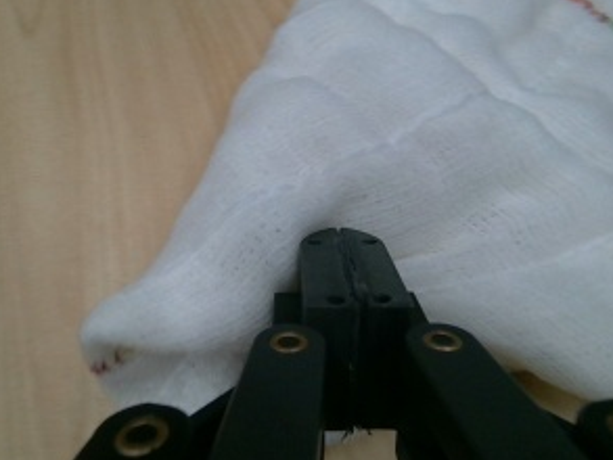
**Estimate the real-world distance between the spot at pixel 542,268 and the cloth at 505,149.**
3.4 cm

**I'd like to know which is nearer the camera: the cloth at 505,149 or the spot at pixel 394,308.**
The spot at pixel 394,308

**Can you estimate how far the spot at pixel 396,145 is from the spot at pixel 26,337?**
10.4 cm

